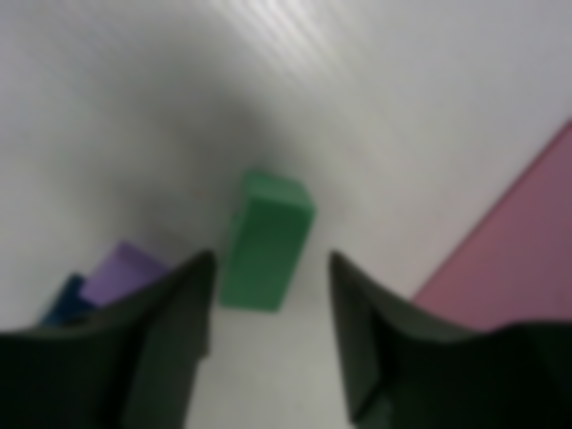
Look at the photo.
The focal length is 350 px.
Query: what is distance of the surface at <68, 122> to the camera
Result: approx. 140 mm
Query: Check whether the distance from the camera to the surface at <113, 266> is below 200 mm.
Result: yes
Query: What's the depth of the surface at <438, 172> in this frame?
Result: approx. 184 mm
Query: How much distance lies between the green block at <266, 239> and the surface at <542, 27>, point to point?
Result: approx. 157 mm
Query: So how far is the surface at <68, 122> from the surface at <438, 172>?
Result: approx. 175 mm
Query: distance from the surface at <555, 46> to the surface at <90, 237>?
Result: approx. 237 mm
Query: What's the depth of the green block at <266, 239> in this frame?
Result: approx. 149 mm
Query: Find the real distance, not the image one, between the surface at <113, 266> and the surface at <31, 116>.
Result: approx. 70 mm
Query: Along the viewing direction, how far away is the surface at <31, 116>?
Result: approx. 137 mm
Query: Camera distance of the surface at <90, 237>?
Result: approx. 166 mm
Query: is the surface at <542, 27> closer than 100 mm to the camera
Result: no
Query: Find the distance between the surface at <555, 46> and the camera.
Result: approx. 162 mm
